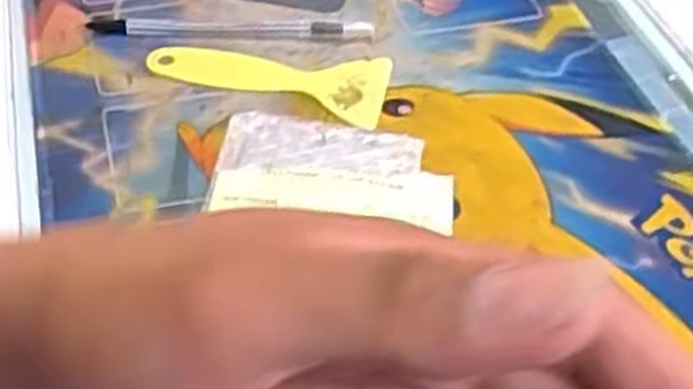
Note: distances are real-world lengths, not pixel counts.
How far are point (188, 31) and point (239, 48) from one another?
0.106 ft

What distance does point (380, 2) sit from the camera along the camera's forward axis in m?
0.555

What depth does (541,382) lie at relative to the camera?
22.2 centimetres

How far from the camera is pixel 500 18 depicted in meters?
0.543

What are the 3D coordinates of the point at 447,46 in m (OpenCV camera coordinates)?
(0.052, -0.079, 0.528)

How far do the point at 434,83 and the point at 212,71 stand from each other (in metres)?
0.114

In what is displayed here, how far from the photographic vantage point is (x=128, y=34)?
1.708 feet

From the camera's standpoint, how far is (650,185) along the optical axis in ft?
1.499

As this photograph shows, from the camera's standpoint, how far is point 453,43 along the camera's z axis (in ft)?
1.738

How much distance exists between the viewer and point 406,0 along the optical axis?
21.83 inches

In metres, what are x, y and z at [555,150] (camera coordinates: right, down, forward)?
(0.096, -0.020, 0.470)

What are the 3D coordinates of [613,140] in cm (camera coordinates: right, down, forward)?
(12.4, -2.6, 47.9)

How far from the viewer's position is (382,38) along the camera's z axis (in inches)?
20.74

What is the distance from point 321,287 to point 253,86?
1.102ft

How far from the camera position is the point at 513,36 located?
0.530 meters
